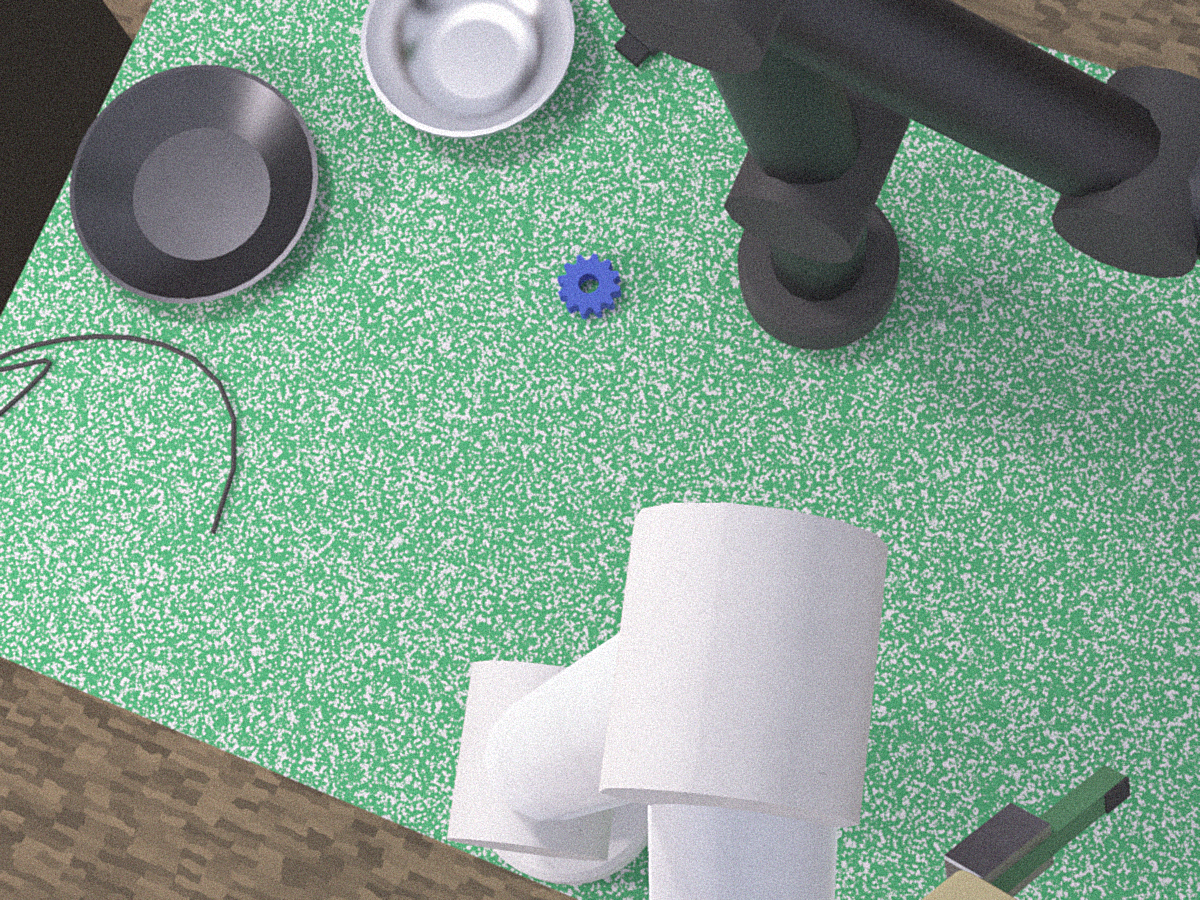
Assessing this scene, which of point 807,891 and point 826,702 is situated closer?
point 826,702

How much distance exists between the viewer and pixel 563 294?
4.234 feet

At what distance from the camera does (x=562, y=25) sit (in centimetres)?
131.9

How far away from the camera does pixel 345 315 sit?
4.310 feet

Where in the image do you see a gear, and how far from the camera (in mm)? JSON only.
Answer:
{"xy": [585, 274], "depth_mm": 1293}

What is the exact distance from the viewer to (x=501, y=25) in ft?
4.411

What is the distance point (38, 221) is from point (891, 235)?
1041 millimetres

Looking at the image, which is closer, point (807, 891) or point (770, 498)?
point (807, 891)

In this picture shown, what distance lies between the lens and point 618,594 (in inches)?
49.47

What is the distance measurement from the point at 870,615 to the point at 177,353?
732 mm

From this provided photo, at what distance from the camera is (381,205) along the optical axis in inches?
52.29

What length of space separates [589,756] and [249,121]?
646mm

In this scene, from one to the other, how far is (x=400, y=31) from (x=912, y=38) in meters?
0.472

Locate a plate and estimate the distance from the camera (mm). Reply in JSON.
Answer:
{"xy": [193, 184], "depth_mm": 1339}

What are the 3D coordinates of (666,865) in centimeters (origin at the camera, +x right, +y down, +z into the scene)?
(2.1, 13.2, 70.8)

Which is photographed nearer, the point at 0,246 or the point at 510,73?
the point at 510,73

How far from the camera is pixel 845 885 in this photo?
1205mm

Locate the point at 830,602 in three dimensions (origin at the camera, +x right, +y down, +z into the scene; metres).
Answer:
(0.068, 0.045, 0.657)

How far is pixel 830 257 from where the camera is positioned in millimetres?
1124
